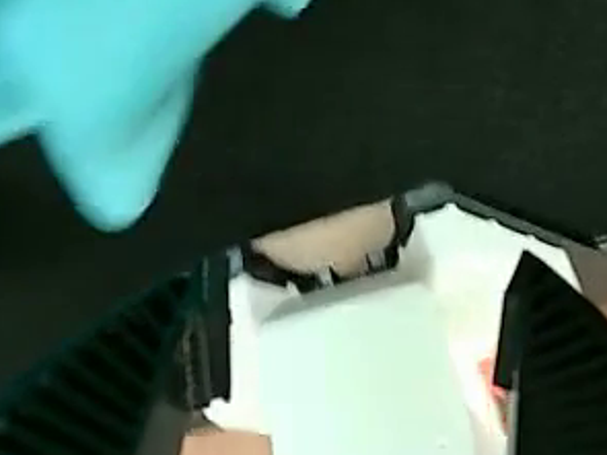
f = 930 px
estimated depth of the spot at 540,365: 0.109 m
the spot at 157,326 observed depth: 0.122 m
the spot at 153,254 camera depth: 0.187 m
